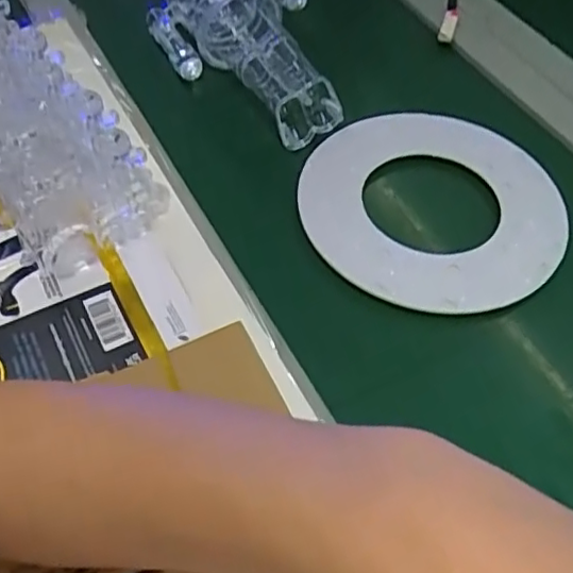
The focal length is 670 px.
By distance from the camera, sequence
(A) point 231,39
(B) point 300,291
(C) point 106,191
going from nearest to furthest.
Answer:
1. (C) point 106,191
2. (B) point 300,291
3. (A) point 231,39

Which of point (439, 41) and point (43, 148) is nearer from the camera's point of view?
point (43, 148)

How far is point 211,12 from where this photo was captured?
0.557 meters

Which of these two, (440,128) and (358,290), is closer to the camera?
(358,290)

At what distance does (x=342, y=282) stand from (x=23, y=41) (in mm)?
284

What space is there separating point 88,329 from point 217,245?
10.9cm

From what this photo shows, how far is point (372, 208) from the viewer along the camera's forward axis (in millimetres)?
504

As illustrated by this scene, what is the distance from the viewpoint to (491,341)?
1.468 ft

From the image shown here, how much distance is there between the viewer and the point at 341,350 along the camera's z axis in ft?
1.602

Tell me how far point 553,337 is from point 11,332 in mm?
355

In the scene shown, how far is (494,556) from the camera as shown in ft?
0.528

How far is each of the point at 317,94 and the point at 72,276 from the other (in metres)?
0.230

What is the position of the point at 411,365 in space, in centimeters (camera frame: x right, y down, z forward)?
(8.4, 5.3, 45.7)

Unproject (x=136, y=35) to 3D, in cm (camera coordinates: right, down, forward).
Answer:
(-14.2, -23.7, 62.7)

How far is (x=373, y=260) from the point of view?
47.4 centimetres

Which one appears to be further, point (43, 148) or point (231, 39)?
point (231, 39)

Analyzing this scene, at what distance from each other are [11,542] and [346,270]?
0.274 m

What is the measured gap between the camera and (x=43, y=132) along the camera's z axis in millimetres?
404

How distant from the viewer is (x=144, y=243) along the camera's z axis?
1.539 ft

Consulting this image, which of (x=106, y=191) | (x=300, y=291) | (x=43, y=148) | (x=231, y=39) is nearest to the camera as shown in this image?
(x=43, y=148)

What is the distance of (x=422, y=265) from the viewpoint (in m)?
0.475

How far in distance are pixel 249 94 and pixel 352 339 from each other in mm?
242

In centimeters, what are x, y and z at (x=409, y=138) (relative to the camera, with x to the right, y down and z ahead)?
(9.7, -11.7, 53.5)
